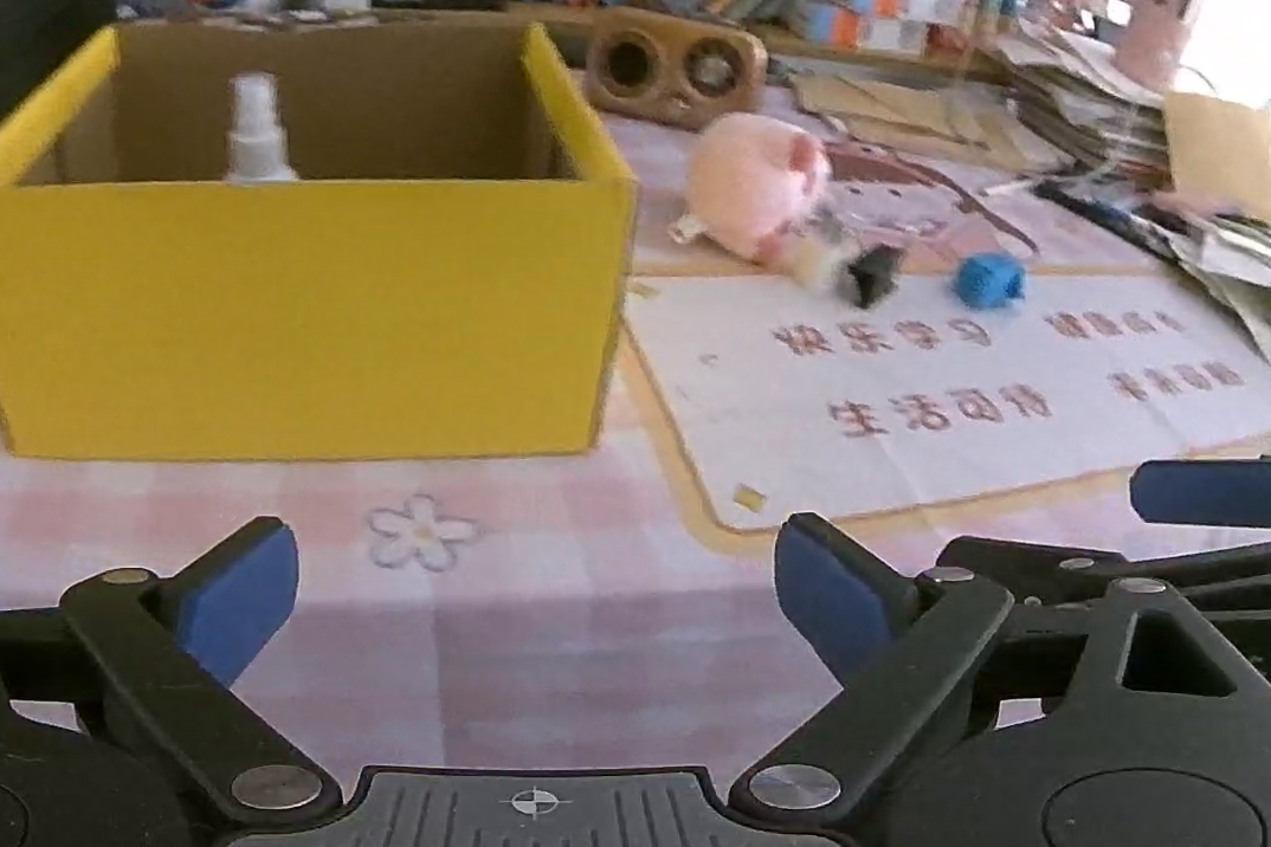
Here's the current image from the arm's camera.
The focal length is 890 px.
Input: If this photo were rotated 90 degrees counterclockwise, would the yellow box seen at (427, 296) end up nearer the top or bottom?
Output: Bottom.
Input: If an opening were sized for the yellow box seen at (427, 296) but the pink plush pig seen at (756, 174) needed to pass through, would it be too wide or too narrow?
Output: Too wide.
Input: Moving the yellow box seen at (427, 296) the greatest distance sideways to touch a side border, which border, right or left, would it touch?
Output: Right.
